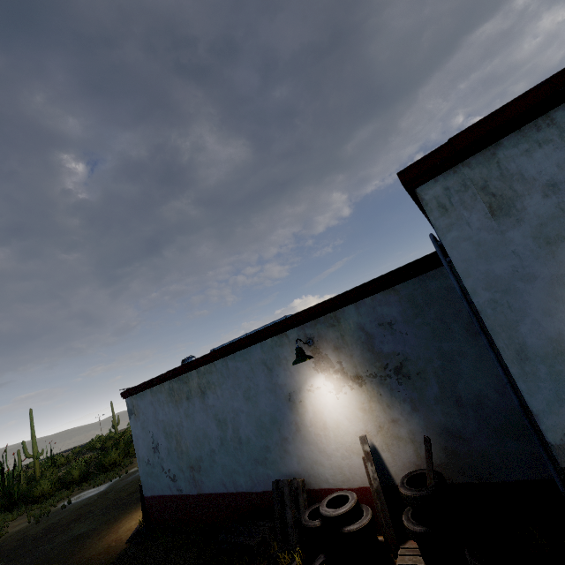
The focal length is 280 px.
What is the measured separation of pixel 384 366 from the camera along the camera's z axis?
5.04 metres

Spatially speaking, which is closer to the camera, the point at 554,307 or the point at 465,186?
the point at 554,307

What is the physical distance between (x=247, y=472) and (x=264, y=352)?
9.81ft

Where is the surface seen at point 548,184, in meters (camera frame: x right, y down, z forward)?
(2.51, -0.92, 2.66)

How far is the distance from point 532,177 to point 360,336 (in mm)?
3399

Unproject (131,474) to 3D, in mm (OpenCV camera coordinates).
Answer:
(-10920, 13849, 20375)

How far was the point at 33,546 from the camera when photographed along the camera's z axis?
1217cm

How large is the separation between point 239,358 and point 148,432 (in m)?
4.96

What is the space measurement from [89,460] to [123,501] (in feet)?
103

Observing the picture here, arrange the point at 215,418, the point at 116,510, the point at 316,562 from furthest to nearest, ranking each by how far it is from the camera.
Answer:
1. the point at 116,510
2. the point at 215,418
3. the point at 316,562

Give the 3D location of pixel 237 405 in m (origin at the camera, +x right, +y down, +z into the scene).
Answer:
(-1.13, 3.06, 7.03)

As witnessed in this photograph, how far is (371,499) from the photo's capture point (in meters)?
5.14

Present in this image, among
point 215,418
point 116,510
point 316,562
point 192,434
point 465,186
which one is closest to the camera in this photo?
point 465,186

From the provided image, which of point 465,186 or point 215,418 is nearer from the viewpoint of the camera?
point 465,186

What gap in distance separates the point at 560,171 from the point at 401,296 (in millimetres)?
2653

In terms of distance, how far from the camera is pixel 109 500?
1520 centimetres

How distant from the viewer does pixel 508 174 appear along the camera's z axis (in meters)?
2.83

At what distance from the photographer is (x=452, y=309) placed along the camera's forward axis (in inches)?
176

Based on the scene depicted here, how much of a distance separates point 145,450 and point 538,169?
11667 millimetres

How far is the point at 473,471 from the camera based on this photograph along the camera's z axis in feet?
14.0

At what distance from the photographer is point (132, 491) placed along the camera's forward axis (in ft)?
49.4

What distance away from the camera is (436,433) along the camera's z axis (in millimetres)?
4562

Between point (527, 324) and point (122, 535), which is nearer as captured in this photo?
point (527, 324)
